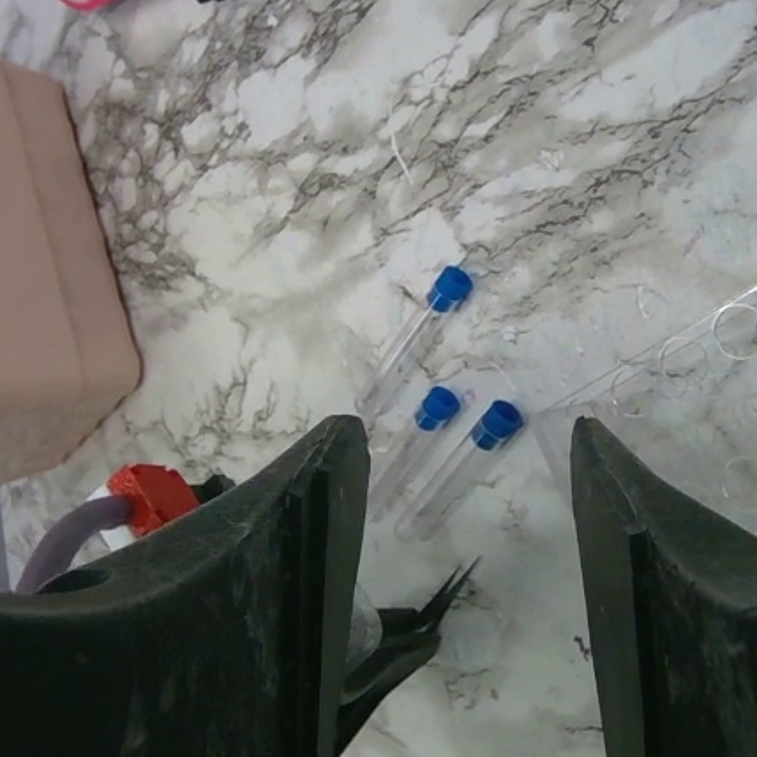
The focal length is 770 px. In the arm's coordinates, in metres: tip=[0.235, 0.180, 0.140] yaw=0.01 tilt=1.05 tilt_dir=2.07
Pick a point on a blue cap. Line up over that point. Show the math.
Blue cap: at (502, 420)
Where the gripper would land: (733, 394)
Offset right in the picture: about -0.087 m
Offset up in the picture: about -0.012 m
Picture right, in the arm's axes = (cos(yaw), sin(yaw)) = (cos(0.01), sin(0.01)) = (1.000, 0.010)
Picture up, in the arm's axes = (-sin(yaw), cos(yaw)) = (-0.010, 1.000)
Move = offset right * picture right + offset up * picture up = -0.087 * (1.000, 0.010) + (-0.012) * (-0.010, 1.000) = (-0.087, -0.013) m
New position = tip + move = (0.235, 0.180) + (-0.087, -0.013) = (0.148, 0.167) m
Distance to move = sqrt((-0.087)^2 + (-0.013)^2) = 0.088 m
Lined up before the move (within 0.02 m)? 0.088 >= 0.02, so no
